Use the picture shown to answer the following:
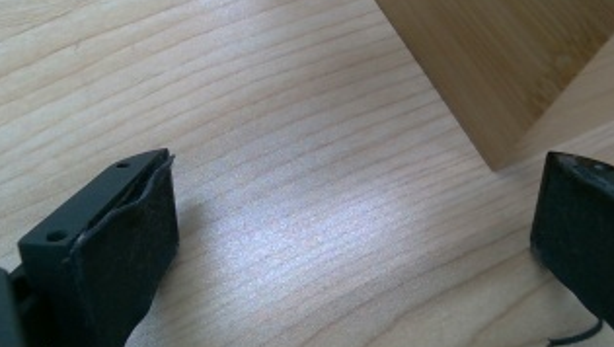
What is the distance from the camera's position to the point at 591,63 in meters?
0.070

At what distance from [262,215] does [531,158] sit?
0.232ft

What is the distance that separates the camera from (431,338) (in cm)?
9.2

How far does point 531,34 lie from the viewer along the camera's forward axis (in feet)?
0.256

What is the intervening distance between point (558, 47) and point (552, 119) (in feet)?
0.067

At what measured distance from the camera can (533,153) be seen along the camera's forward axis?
10.8 cm

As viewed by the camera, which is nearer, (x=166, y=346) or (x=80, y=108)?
(x=166, y=346)

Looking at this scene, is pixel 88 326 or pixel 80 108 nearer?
pixel 88 326

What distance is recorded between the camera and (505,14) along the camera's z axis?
82 millimetres

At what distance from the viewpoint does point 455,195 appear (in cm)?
10.5

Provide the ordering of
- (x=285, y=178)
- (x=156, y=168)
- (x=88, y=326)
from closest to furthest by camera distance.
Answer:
1. (x=88, y=326)
2. (x=156, y=168)
3. (x=285, y=178)

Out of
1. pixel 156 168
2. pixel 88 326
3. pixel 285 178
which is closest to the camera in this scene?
pixel 88 326

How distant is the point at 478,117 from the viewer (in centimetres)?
10.4

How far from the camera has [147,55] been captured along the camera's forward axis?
125mm

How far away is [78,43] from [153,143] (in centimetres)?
4.4

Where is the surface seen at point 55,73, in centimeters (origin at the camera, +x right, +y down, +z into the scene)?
(-7.3, -2.9, 12.3)

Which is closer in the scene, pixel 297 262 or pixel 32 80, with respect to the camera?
pixel 297 262

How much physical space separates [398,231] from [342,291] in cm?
2.0

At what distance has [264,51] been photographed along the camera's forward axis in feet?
0.411

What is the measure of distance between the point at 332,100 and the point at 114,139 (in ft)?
0.197

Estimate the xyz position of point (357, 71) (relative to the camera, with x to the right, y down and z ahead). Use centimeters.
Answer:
(1.5, -3.0, 12.2)

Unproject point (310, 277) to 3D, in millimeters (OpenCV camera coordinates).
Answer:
(1, 24, 98)

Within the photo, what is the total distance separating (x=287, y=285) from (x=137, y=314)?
0.112ft
